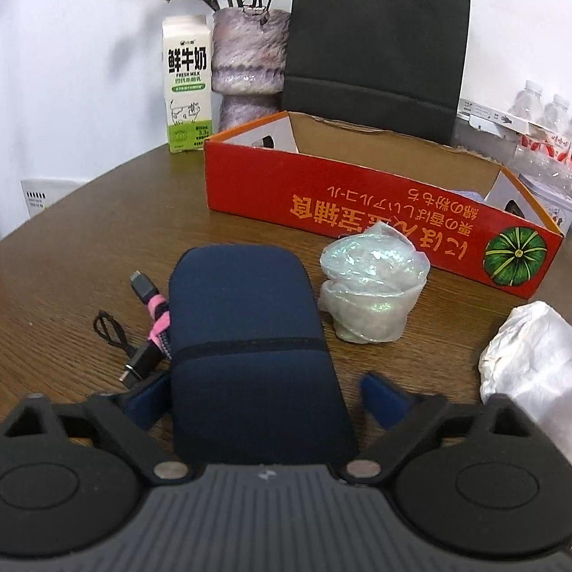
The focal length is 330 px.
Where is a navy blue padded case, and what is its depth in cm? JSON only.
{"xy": [256, 392], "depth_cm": 11.9}
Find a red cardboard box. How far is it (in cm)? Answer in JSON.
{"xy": [331, 179], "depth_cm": 24.5}
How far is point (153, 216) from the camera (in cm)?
30.4
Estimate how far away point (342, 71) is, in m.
0.377
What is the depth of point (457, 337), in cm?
19.6
